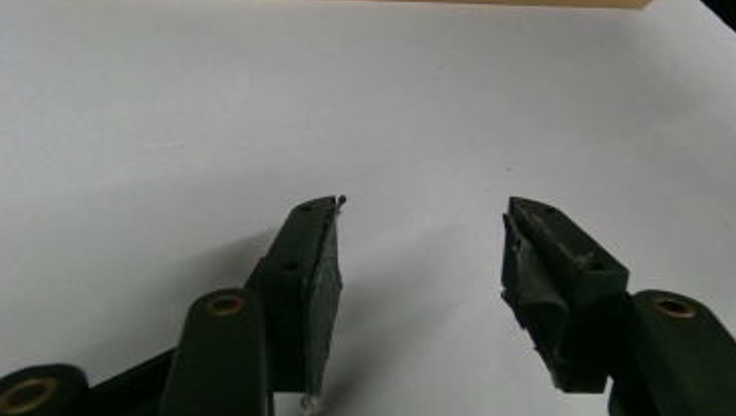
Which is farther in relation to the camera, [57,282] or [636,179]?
[636,179]

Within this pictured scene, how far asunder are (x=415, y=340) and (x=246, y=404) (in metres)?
0.080

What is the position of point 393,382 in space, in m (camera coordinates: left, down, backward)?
(-0.007, 0.047, -0.116)

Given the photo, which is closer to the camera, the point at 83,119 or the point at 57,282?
the point at 57,282

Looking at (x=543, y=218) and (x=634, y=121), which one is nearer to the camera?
(x=543, y=218)

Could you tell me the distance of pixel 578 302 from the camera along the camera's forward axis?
7.1cm

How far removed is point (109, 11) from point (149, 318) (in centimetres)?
10.5

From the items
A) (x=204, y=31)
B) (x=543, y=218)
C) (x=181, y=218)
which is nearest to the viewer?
(x=543, y=218)

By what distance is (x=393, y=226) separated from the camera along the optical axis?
0.143 m

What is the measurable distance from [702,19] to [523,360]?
47.0 centimetres

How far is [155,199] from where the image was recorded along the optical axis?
118 millimetres

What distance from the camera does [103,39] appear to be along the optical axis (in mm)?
139

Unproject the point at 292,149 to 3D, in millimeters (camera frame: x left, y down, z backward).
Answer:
(24, -19, -144)

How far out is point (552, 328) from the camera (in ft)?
0.253

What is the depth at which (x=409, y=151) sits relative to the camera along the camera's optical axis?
16.4 cm

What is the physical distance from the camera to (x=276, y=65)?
16.2cm

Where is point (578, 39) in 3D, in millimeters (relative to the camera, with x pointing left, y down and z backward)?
(-137, -110, -279)

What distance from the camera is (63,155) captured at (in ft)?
0.378

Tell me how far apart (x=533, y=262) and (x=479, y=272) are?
2.45 inches

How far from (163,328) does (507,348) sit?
9.8cm

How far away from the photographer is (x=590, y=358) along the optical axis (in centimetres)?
7.4

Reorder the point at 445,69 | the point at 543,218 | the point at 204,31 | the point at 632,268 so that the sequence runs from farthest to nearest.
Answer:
the point at 445,69 → the point at 632,268 → the point at 204,31 → the point at 543,218
